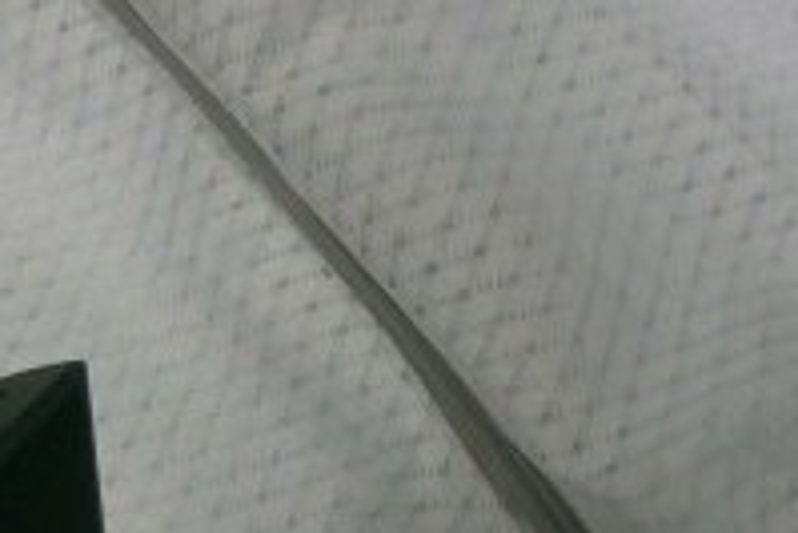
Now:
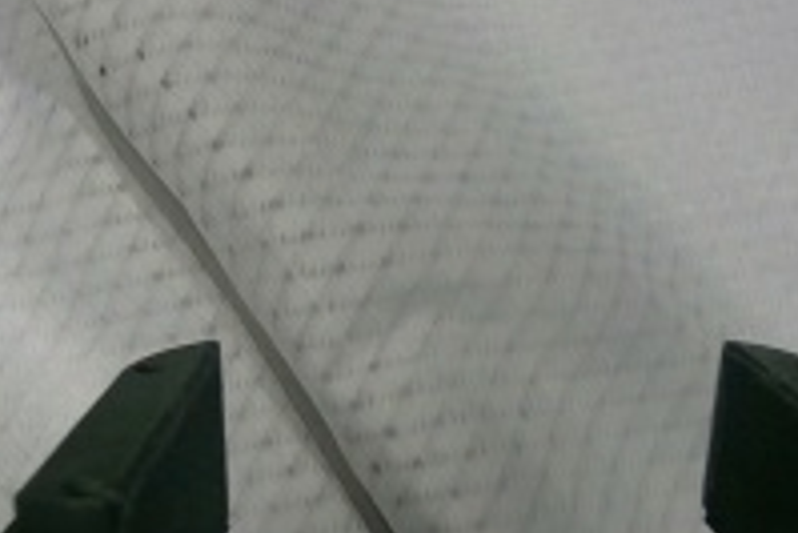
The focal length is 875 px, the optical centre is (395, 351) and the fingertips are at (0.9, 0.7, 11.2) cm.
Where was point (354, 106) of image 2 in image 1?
out of view
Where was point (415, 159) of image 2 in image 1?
out of view
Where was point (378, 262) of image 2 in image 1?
out of view
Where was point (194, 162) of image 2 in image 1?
out of view
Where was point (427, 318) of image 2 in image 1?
[340, 24]
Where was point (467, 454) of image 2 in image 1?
[392, 141]
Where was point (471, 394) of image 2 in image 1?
[391, 89]
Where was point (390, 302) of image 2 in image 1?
[301, 9]
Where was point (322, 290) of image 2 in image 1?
[229, 3]
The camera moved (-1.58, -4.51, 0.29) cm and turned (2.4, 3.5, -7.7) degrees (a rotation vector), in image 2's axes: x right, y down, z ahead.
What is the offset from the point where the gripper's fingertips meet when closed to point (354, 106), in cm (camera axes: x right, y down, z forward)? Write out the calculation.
Same point in image 1: out of view, so can't triangulate
Estimated depth ~ 16.7 cm
Right of the camera = (x - centre x) * depth / focal length = (354 - 395) * 16.7 / 875 = -0.8 cm
Down from the camera = (y - centre y) * depth / focal length = (106 - 351) * 16.7 / 875 = -4.7 cm
From the fingertips = (right, down, depth) - fingertips = (-0.8, -4.7, 16.7) - (0.9, 0.7, 11.2) = (-1.7, -5.4, 5.5) cm
If I closed now, would that point be between the fingertips? no
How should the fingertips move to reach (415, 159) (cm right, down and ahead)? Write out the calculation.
Same point in image 1: out of view, so can't triangulate
Estimated depth ~ 16.7 cm
Right of the camera = (x - centre x) * depth / focal length = (415 - 395) * 16.7 / 875 = 0.4 cm
Down from the camera = (y - centre y) * depth / focal length = (159 - 351) * 16.7 / 875 = -3.7 cm
From the fingertips = (right, down, depth) - fingertips = (0.4, -3.7, 16.7) - (0.9, 0.7, 11.2) = (-0.5, -4.4, 5.5) cm
If I closed now, would that point be between the fingertips? no
